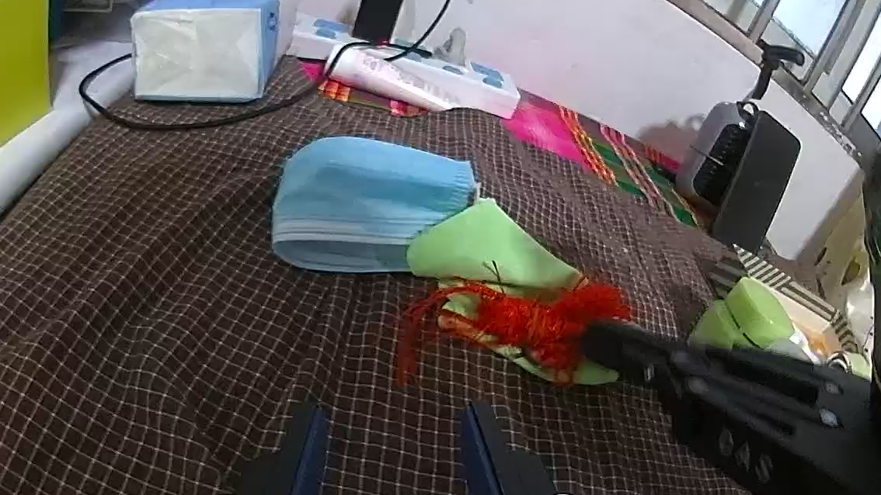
> To make the blue face mask bump the tissue pack by a sideways shove, should the shove go rightward or leftward, as the camera sees it?
Leftward
> Quick one: tapping the tissue pack to move it nearer the blue face mask. left or right side, as seen in the image?
Left
> If a horizontal line sweeps up the photo from its bottom edge, which would it touch first, the blue face mask or the tissue pack?
The blue face mask
> Turn the image a quarter turn anticlockwise: which of the tissue pack or the blue face mask is then nearer the left-hand edge?
The tissue pack
